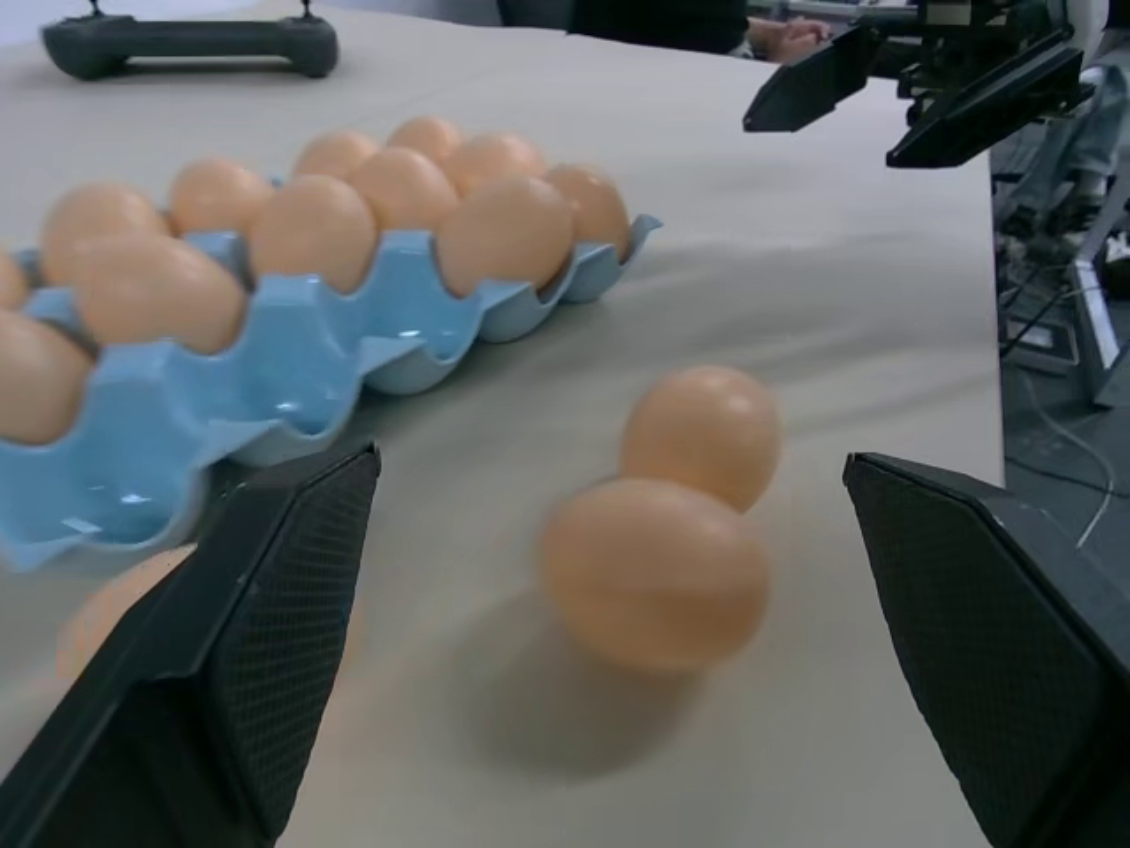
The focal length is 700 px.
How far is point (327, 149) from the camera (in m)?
0.267
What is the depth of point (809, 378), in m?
0.245
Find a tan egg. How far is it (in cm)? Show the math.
Location: (315, 228)
Edges: (256, 221), (376, 241)
Size in pixels = √((376 − 256)² + (241 − 221)²) = 122 px
Physical size ≈ 4.0 cm
Distance from the camera = focal length × physical size ÷ size in pixels = 700 × 4.0 ÷ 122 = 23.0 cm
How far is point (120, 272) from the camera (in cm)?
19.4
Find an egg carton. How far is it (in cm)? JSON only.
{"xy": [108, 495], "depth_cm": 17.6}
